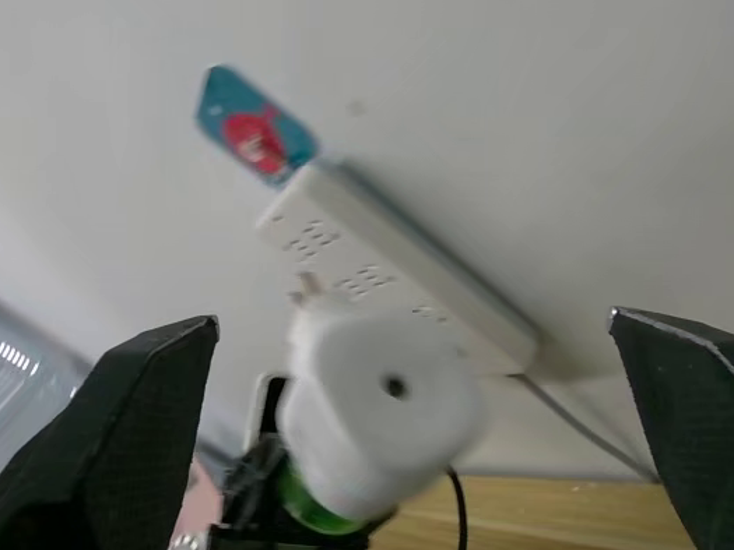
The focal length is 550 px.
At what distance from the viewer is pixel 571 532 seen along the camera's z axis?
0.458 metres

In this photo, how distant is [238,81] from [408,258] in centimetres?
14.2

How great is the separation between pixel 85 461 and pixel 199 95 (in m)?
0.309

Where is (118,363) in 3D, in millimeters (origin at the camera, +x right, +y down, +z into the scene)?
(-35, 12, 77)

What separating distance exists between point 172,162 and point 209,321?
1.084 ft

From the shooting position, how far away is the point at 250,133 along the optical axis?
0.333 metres

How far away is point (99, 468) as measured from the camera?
0.197 feet

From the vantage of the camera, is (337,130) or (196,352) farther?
(337,130)

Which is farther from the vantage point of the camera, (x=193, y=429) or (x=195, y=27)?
(x=195, y=27)

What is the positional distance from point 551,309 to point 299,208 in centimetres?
16.7

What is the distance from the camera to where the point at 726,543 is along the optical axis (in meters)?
0.071

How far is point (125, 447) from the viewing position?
0.065 metres

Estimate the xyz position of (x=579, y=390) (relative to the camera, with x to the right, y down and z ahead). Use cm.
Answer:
(15.2, 8.3, 38.9)

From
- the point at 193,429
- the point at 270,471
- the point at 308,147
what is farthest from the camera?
the point at 308,147

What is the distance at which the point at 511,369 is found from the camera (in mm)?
364

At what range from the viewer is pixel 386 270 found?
1.129 ft

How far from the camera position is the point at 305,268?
37.4cm

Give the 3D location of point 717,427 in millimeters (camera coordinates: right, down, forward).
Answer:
(46, 20, 72)

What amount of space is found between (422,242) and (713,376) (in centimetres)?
25.4

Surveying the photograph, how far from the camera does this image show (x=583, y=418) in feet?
1.372

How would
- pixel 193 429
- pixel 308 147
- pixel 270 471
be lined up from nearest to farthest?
pixel 193 429 → pixel 270 471 → pixel 308 147

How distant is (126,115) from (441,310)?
0.259 m
